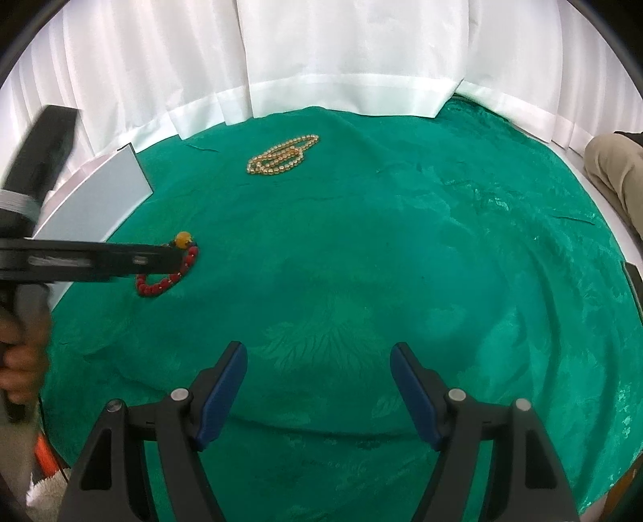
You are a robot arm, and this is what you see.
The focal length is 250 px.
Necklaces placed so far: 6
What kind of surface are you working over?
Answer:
It is a surface covered with a shiny green cloth that has a faint leafy pattern.
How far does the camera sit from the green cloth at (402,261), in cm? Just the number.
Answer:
17.4
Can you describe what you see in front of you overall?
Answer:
A gold-coloured beaded strand lies toward the back of a green cloth, and a red beaded loop with a yellow bead is at the left near a dark gripper-like tool. White curtain-like fabric hangs along the back, and a hand is partly visible at the left edge. Your own two dark gripper fingers with blue pads reach in from the bottom.
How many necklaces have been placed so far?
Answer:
6 necklaces
